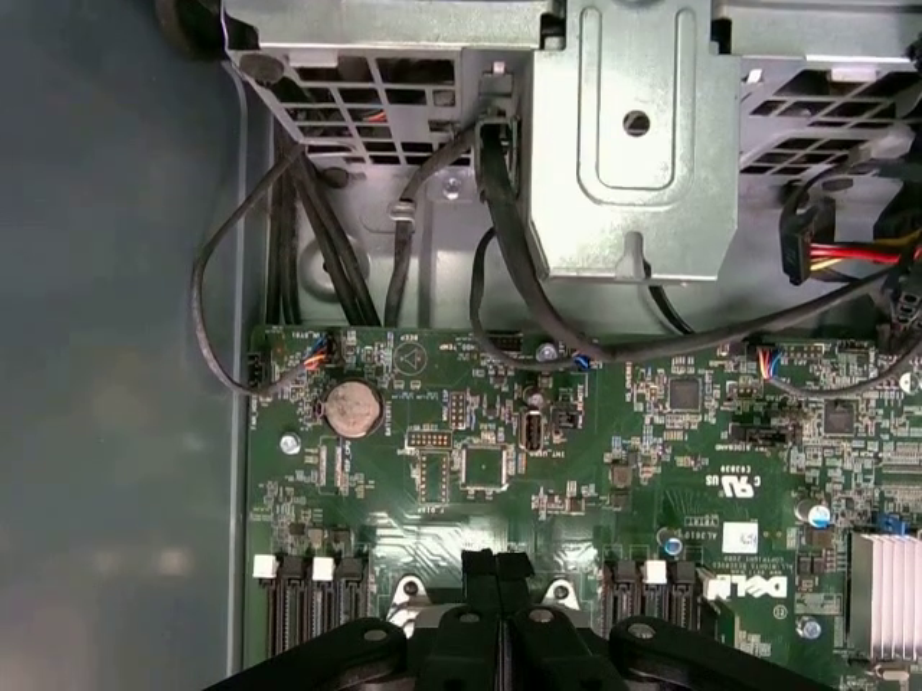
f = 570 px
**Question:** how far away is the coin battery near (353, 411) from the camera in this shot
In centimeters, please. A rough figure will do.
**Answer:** 21 centimeters.

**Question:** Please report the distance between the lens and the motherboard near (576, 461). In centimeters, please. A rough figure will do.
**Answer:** 21 centimeters.

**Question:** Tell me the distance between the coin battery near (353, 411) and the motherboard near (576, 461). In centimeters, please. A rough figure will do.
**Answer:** 8 centimeters.

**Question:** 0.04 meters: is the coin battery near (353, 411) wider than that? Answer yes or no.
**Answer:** No.

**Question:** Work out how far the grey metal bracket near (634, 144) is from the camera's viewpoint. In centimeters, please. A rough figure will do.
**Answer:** 13 centimeters.

